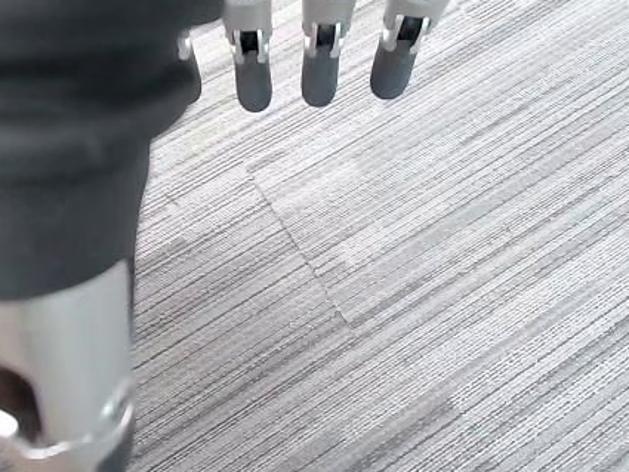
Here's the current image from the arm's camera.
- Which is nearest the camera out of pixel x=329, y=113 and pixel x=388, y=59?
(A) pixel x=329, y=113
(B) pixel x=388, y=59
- (B)
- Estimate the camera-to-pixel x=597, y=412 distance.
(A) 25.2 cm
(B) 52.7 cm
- (B)
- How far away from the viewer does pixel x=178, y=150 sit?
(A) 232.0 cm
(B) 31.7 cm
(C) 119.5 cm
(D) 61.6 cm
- (D)
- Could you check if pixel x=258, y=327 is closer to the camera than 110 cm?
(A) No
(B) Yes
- (B)
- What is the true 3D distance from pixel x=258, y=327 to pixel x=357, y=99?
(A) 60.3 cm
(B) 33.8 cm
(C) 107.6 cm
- (B)
